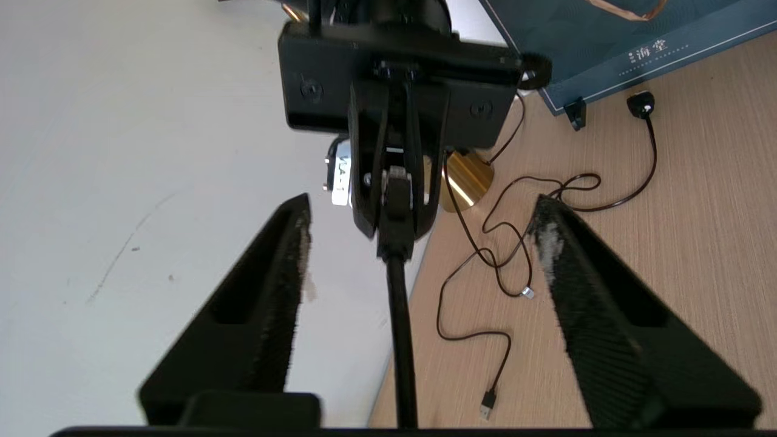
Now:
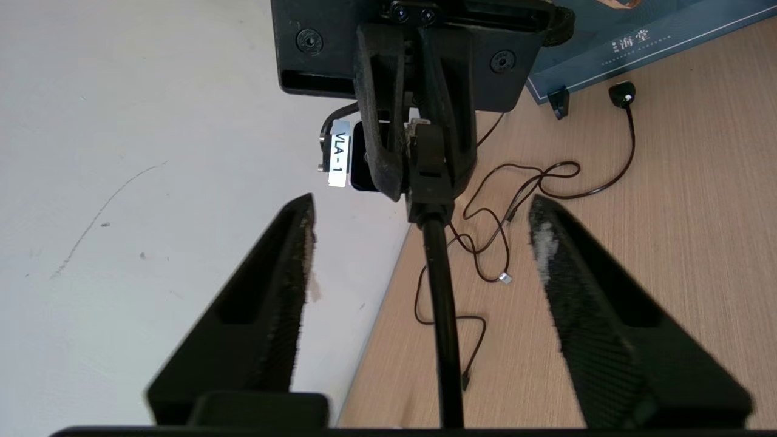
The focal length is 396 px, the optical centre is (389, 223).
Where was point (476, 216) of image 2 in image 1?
[496, 230]
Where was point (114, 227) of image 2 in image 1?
[144, 251]
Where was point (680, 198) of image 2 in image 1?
[707, 210]
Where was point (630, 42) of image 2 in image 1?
[647, 52]
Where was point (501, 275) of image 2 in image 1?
[524, 290]
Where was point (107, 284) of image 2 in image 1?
[138, 308]
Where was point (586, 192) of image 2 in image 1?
[608, 205]
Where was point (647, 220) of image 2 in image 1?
[673, 232]
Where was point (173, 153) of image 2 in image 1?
[199, 176]
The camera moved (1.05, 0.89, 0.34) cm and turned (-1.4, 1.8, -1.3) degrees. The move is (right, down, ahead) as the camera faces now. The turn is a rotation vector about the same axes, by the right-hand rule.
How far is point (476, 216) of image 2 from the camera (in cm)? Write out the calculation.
In image 1: (496, 230)
Lens distortion: small
Without the rotation = (496, 230) rotated by (1.4, -1.8, 1.3) degrees = (483, 223)
Shift in x = 483 - 476 = 7 px, too small to triangulate
Depth ~ 59.1 cm
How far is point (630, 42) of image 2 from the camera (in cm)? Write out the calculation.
In image 1: (647, 52)
Lens distortion: small
Without the rotation = (647, 52) rotated by (1.4, -1.8, 1.3) degrees = (636, 50)
Shift in y = 50 - 42 = 8 px, too small to triangulate
Depth ~ 50.9 cm
